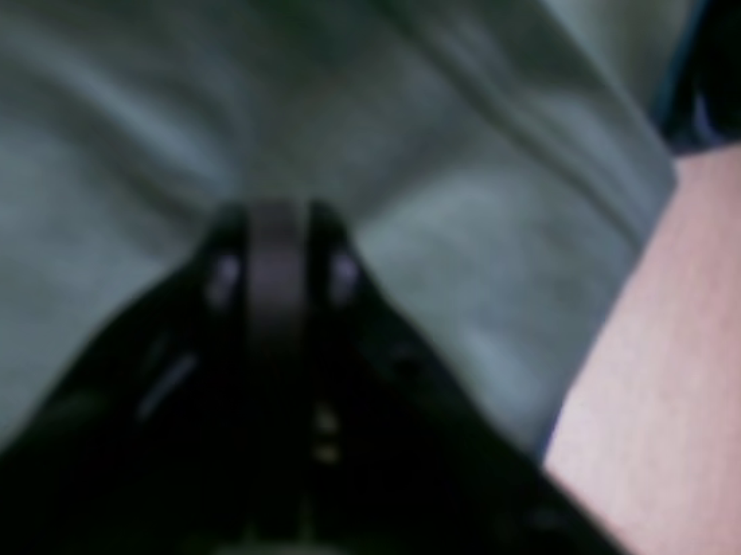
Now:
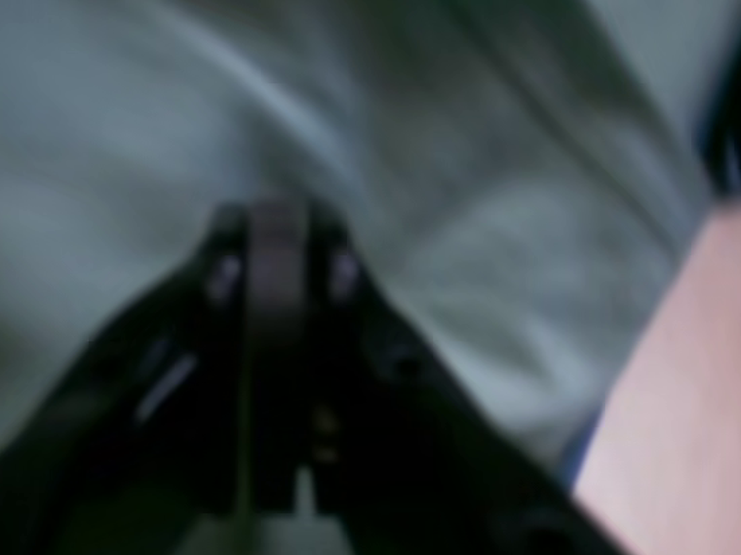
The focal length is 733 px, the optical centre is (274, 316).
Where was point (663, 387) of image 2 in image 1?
[634, 328]
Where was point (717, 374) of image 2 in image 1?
[686, 312]
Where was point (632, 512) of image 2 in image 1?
[605, 453]
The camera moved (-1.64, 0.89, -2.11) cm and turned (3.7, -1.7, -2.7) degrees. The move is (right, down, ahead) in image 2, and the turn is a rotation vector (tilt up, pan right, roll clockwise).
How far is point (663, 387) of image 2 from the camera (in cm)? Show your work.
Match in image 1: (634, 328)
Lens distortion: small
Without the rotation = (634, 328) rotated by (-3.7, 1.7, 2.7) degrees = (661, 394)
Disparity in y = 394 − 387 = 7 px, too small to triangulate
Depth ≈ 130.6 cm
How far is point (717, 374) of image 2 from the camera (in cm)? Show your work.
Match in image 1: (686, 312)
Lens distortion: small
Without the rotation = (686, 312) rotated by (-3.7, 1.7, 2.7) degrees = (715, 380)
Disparity in y = 380 − 374 = 6 px, too small to triangulate
Depth ≈ 136.9 cm
